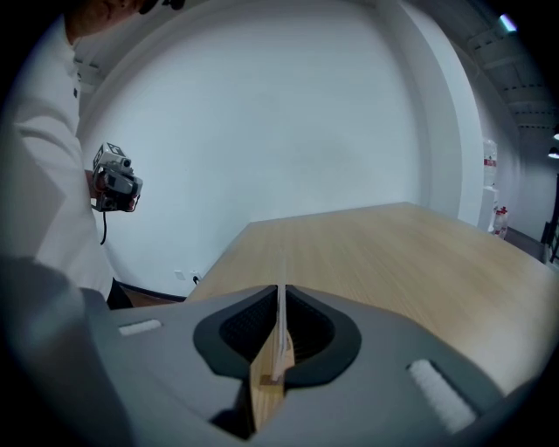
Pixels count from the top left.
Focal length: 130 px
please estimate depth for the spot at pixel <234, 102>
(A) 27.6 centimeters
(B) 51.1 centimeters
B
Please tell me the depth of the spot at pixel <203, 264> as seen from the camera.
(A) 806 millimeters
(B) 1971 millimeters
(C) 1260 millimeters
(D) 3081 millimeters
A
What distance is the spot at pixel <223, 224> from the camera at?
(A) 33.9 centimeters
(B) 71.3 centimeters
B
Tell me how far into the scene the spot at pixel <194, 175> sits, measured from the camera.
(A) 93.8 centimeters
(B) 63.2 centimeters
B
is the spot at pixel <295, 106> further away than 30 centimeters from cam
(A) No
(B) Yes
B
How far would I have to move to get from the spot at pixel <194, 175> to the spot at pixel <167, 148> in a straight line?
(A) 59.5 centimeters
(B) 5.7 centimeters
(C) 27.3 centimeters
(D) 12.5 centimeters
C
